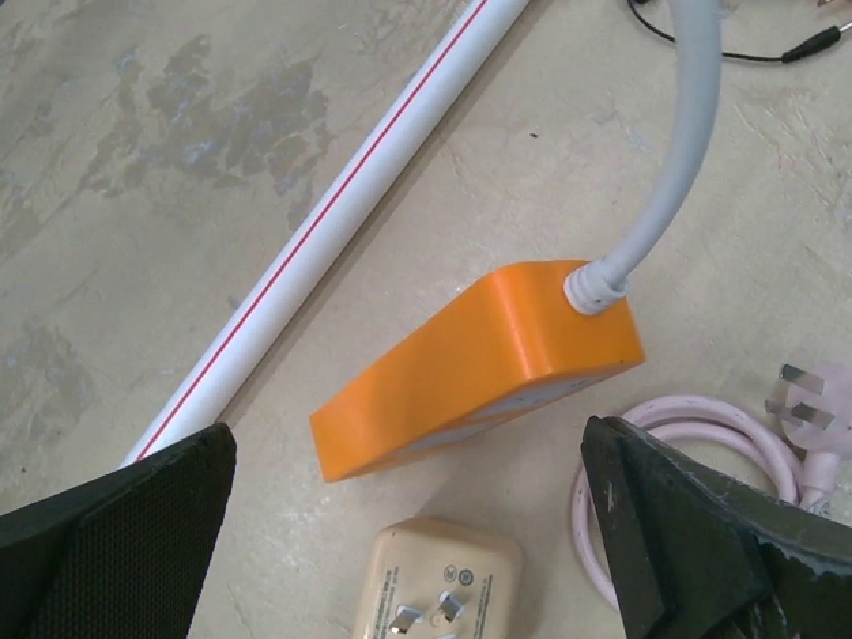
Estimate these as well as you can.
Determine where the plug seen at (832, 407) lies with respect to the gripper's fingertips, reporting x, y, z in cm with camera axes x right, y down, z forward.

(15.5, 0.5, 7.5)

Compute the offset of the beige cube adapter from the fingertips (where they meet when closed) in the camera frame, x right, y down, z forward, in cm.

(0.4, 7.2, 6.3)

